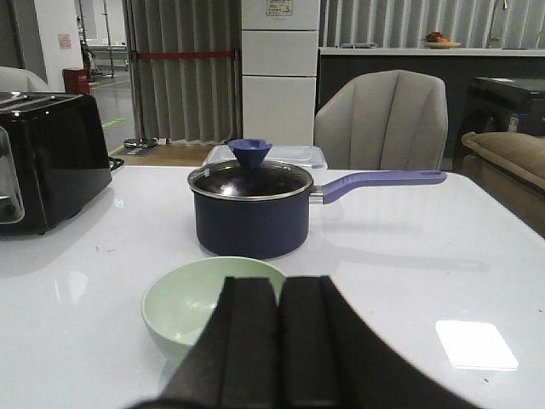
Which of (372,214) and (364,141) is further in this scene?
(364,141)

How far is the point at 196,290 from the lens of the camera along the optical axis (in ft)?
1.461

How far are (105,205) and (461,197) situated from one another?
64.0 cm

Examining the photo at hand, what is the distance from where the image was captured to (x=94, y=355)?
38.4 centimetres

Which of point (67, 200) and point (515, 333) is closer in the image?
point (515, 333)

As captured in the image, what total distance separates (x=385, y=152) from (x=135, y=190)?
3.528 ft

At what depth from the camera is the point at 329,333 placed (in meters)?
0.092

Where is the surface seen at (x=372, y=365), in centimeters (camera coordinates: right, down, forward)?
(1.9, 3.2, 7.8)

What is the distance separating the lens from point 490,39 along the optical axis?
11.587 feet

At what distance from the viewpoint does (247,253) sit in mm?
543

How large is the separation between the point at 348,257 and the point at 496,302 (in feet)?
0.576

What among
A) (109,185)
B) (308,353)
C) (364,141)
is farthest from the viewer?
(364,141)

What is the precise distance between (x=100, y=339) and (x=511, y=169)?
54.32 inches

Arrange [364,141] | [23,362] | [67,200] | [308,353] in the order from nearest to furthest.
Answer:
[308,353] < [23,362] < [67,200] < [364,141]

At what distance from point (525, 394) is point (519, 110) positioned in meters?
1.656

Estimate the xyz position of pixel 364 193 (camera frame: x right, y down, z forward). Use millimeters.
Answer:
(179, -1, 790)

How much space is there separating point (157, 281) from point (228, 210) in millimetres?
146

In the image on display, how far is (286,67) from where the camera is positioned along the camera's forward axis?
3225 mm

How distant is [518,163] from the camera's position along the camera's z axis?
4.474ft

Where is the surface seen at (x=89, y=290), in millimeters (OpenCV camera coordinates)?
(-206, 109, 483)

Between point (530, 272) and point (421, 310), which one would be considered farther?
point (530, 272)

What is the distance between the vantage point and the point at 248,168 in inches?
22.75

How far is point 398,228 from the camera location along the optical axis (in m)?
0.651
